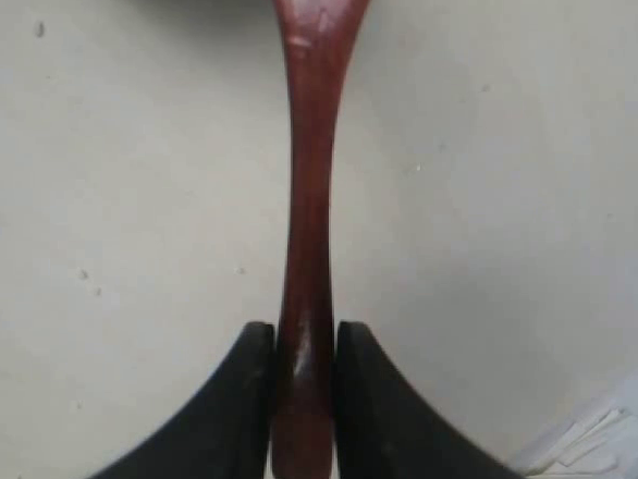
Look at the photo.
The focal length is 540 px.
what's the real distance the surface at (x=78, y=463) to the surface at (x=259, y=406)
(Unit: centimetres) Tell me briefly.
Answer:
Somewhere around 24.2cm.
Is the surface at (x=561, y=432) nearer the camera than the surface at (x=188, y=22), or is it the reverse? Tell me briefly.
Answer:
The surface at (x=188, y=22) is closer to the camera.
What's the camera depth reading for the surface at (x=112, y=404), in centimetres? Tell me briefly.
Answer:
Maybe 26.8cm.
How far away from the viewer does the surface at (x=259, y=406) sit, in centimetres? Tell me briefly.
Answer:
About 8.7cm.
depth of the surface at (x=78, y=463)
(Unit: centimetres) Tell me briefly.
Answer:
I'd estimate 28.1cm.
Depth of the surface at (x=286, y=193) from the viewer, in centimetres? Tell me briefly.
Answer:
It's roughly 23.9cm from the lens.
Checking: how far is the surface at (x=210, y=78) from my camera right now, in centimetres? Tell me briefly.
Answer:
19.9cm or so.
What's the distance between the surface at (x=286, y=193) and the surface at (x=188, y=22), in centimetres? Tell me briefly.
Answer:
Close to 8.3cm.
